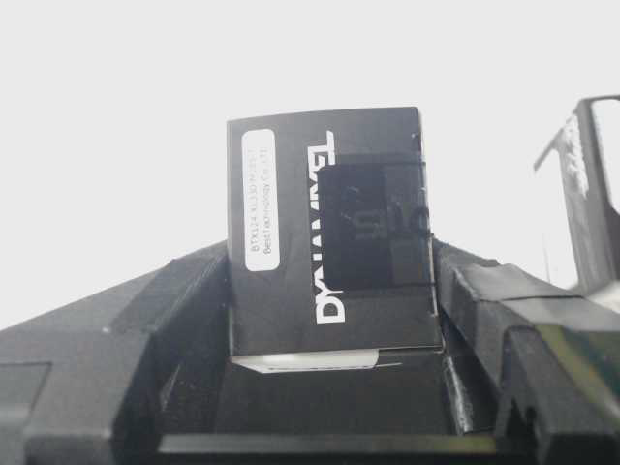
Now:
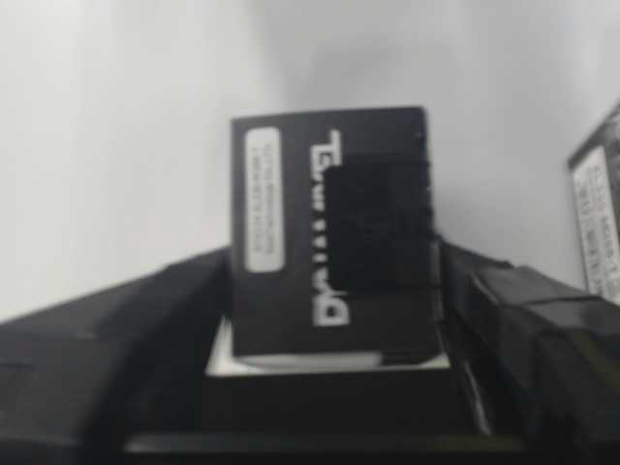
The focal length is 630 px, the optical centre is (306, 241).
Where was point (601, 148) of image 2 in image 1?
[555, 151]
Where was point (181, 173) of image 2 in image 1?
[196, 168]
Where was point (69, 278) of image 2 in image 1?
[96, 258]
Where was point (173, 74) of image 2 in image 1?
[191, 80]
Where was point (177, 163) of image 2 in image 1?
[193, 158]
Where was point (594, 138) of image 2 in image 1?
[554, 141]
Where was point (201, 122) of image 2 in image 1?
[215, 123]
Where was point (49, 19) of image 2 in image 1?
[81, 30]
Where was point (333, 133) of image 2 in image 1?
[328, 133]
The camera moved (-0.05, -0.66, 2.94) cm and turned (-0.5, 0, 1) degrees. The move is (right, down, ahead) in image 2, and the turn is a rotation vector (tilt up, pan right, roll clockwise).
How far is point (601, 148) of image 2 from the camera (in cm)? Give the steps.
Match in image 1: (555, 151)
Lens distortion: small
Without the rotation = (555, 151) rotated by (0.5, 0, -1) degrees = (554, 141)
Disparity in x = 554 - 601 = -47 px
Pixels from centre = 554 - 306 = 248 px
Depth = (focal length · move right - pixels from centre · move ahead) / disparity = (630 · (-0.05) - 248 · 2.94) / (-47) = (-31.5 - 729.12) / (-47) = -760.62 / (-47) = 16.2 cm
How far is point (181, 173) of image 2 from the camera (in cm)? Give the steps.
Match in image 1: (196, 168)
Lens distortion: small
Without the rotation = (196, 168) rotated by (0.5, 0, -1) degrees = (195, 164)
Disparity in x = 195 - 181 = 14 px
Pixels from centre = 195 - 306 = -111 px
Depth = (focal length · move right - pixels from centre · move ahead) / disparity = (630 · (-0.05) - (-111) · 2.94) / 14 = (-31.5 - (-326.34)) / 14 = 294.84 / 14 = 21.1 cm
